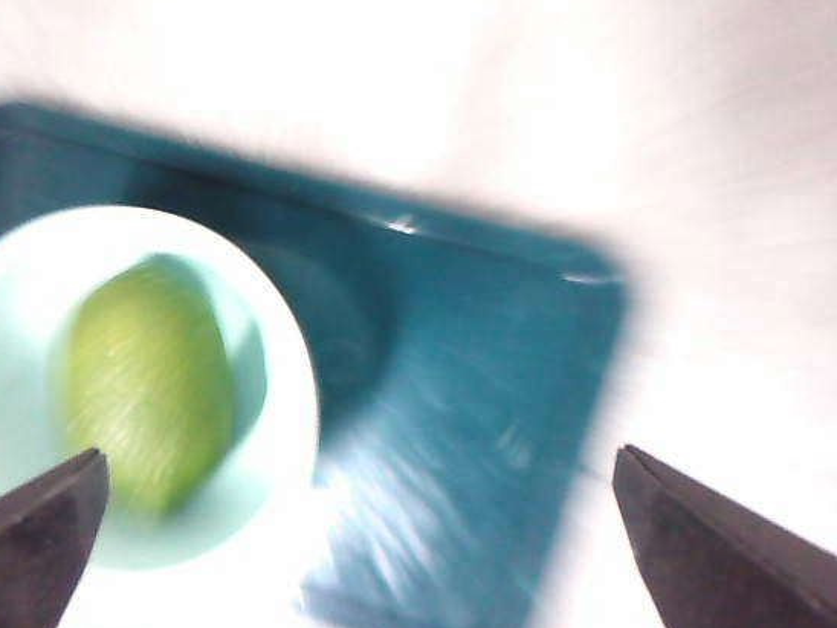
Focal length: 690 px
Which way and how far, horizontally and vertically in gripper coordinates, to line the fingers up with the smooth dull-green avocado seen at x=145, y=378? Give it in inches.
Left: 2.5 inches, down: 0.9 inches
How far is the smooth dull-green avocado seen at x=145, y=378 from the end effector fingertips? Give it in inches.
Roughly 4.0 inches
